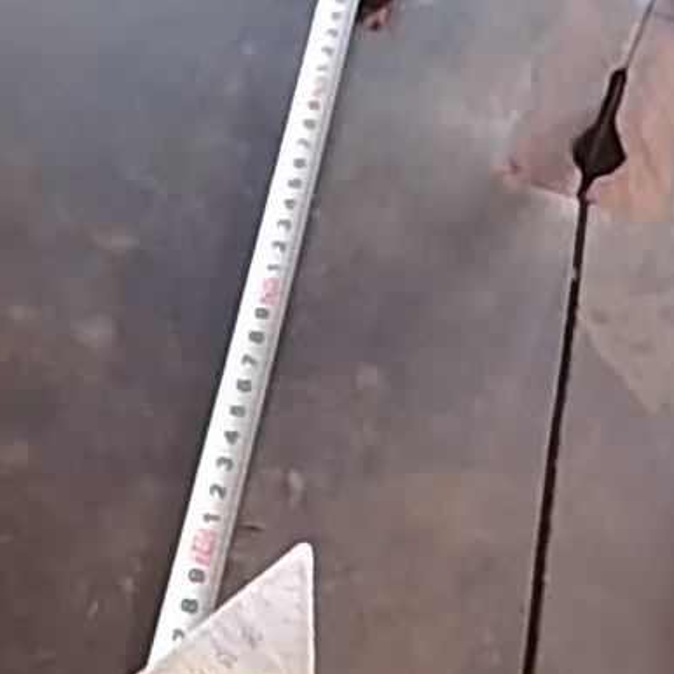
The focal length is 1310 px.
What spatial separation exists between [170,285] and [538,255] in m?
0.13

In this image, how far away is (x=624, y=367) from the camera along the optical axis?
1.518 feet

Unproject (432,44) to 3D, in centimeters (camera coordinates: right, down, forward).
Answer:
(3.8, -12.0, 54.7)

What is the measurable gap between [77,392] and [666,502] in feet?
0.64

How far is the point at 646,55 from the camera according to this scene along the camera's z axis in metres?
0.55

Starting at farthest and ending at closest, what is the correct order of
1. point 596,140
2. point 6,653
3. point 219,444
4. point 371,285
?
point 596,140 → point 371,285 → point 219,444 → point 6,653

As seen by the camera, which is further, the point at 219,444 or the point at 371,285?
the point at 371,285

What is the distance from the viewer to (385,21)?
1.813 ft

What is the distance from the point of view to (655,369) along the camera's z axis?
463 mm

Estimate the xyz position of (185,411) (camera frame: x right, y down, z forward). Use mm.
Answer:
(-50, 25, 432)

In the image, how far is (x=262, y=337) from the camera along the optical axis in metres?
0.45

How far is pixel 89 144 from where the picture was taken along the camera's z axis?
50.0 cm

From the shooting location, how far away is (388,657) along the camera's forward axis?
395 millimetres

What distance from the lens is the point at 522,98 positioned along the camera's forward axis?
0.53m

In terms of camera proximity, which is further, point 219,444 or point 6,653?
point 219,444

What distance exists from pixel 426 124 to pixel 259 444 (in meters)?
0.16

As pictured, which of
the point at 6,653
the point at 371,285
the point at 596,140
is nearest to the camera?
the point at 6,653

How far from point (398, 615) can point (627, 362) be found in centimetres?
12.6

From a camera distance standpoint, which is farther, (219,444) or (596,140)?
(596,140)

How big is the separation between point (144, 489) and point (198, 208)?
0.12m

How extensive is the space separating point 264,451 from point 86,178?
0.14 meters

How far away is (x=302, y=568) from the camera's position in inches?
14.75

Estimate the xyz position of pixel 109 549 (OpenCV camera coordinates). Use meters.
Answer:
(-0.071, 0.066, 0.402)
